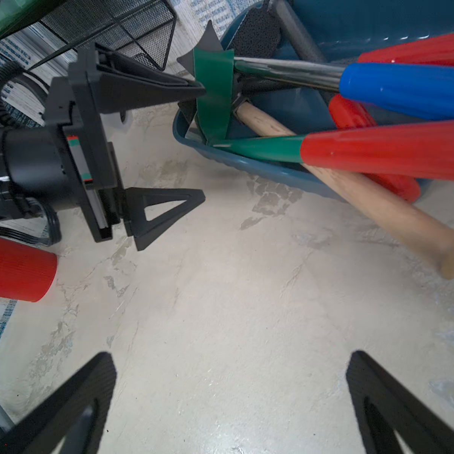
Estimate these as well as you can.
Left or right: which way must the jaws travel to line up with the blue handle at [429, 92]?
Right
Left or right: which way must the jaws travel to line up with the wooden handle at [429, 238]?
Right
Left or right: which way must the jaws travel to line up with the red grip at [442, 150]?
Right
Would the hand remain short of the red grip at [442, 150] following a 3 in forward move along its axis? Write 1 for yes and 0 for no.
0
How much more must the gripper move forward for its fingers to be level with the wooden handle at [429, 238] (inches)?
~2.2 in
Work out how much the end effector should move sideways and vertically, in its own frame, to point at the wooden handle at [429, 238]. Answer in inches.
Right: 4.1 in, up: 0.9 in
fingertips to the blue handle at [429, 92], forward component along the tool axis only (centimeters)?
~10.6 cm
